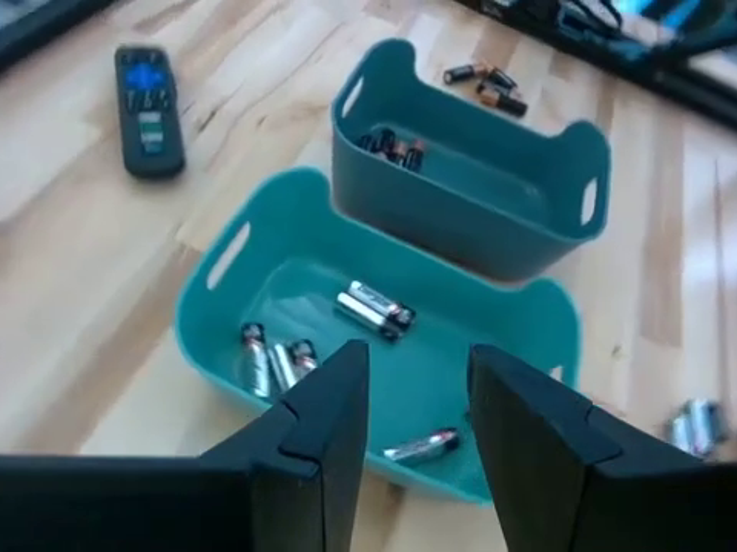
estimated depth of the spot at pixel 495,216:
32.5 cm
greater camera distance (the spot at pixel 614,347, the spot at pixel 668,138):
the spot at pixel 668,138
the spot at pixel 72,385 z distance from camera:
28.0 cm
